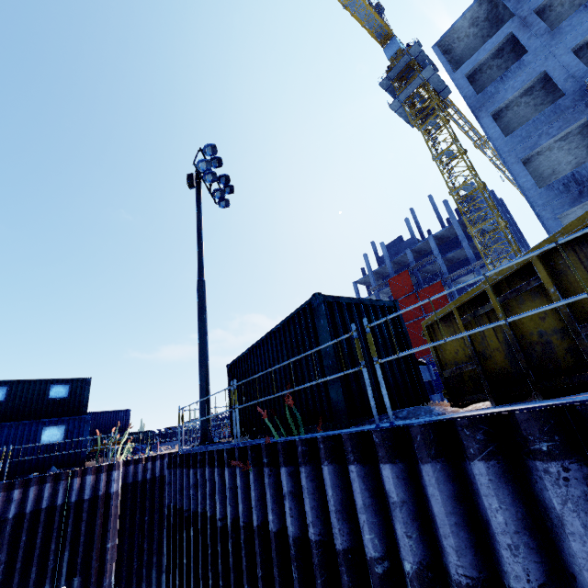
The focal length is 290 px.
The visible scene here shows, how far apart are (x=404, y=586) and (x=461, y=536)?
1.02m

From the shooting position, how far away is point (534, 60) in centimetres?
1662

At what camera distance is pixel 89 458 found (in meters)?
20.2

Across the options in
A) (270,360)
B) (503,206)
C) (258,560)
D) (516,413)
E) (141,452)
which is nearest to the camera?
(516,413)

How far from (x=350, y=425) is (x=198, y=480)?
13.4ft

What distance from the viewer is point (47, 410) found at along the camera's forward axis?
57.2 feet

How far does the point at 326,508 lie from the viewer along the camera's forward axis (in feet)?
13.1

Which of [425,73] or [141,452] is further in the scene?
[425,73]

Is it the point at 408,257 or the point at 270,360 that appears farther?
the point at 408,257

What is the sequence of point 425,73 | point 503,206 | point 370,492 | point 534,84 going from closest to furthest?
1. point 370,492
2. point 534,84
3. point 425,73
4. point 503,206

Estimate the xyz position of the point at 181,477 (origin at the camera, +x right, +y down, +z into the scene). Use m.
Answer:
(-3.04, 4.95, 7.95)

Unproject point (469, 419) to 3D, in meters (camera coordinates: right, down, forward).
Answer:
(1.60, 1.15, 2.69)

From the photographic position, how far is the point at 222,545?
18.9ft

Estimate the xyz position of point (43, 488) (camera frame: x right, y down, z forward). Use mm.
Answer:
(-10784, 8370, 12664)

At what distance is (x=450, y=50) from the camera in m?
22.5

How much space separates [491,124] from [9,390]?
32.5 m

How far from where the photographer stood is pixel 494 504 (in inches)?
96.0

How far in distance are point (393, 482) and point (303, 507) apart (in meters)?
1.88

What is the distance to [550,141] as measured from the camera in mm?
15648

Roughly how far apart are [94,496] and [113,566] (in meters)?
3.11

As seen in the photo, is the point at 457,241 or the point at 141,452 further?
the point at 457,241

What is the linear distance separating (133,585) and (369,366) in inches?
790

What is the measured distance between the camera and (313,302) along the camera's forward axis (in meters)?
6.11
